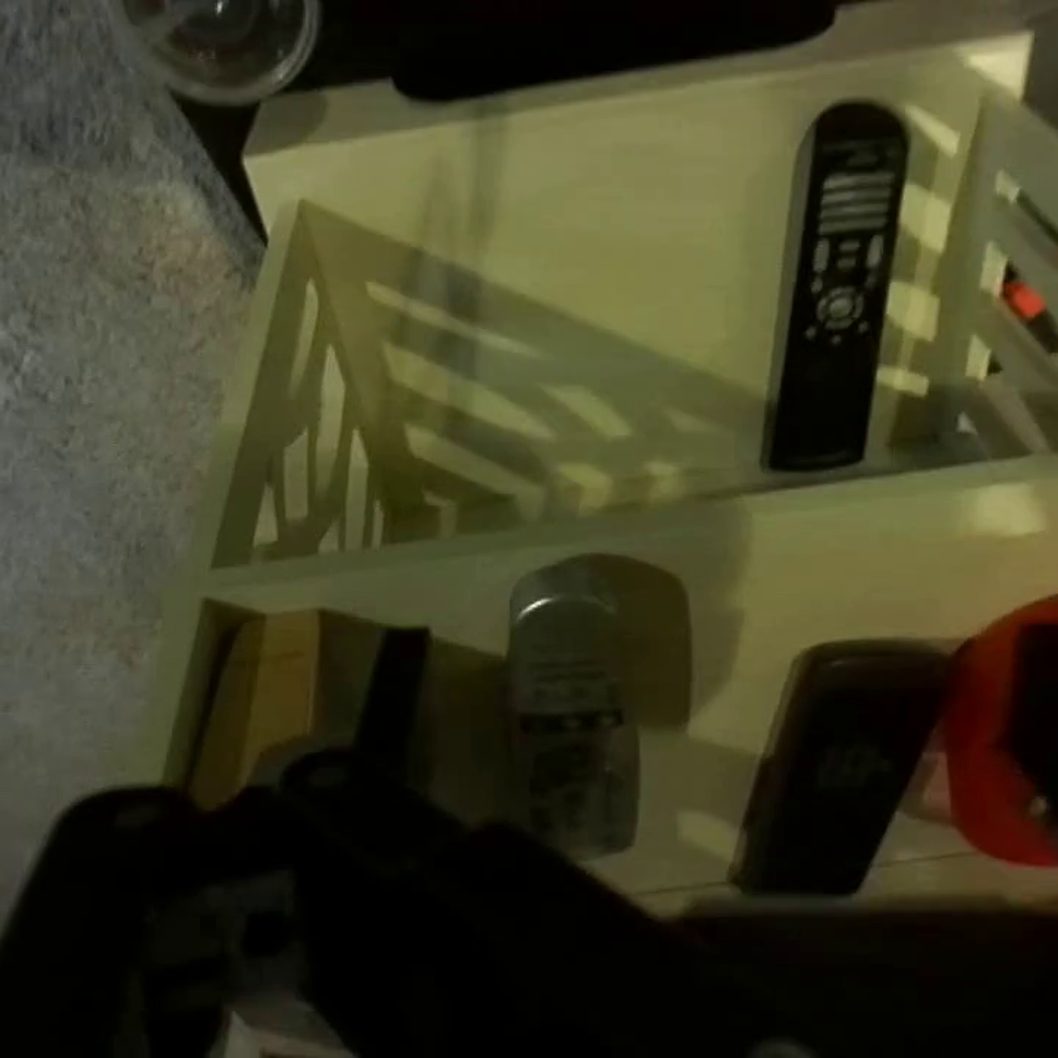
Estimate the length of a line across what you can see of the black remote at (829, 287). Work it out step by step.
Actual span: about 5.4 cm
Endpoints: (794, 283), (886, 295)
Apparent span = sqrt((886 - 794)^2 + (295 - 283)^2) = 93 px
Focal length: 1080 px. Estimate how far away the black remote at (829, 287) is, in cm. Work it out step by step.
Distance from the camera = focal length * actual span / apparent span = 1080 * 5.4 / 93 = 62.7 cm
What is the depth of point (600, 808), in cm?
40.9
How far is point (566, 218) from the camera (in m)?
0.605
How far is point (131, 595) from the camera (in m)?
1.548
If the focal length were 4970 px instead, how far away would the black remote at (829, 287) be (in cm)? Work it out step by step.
Distance from the camera = focal length * actual span / apparent span = 4970 * 5.4 / 93 = 288.6 cm
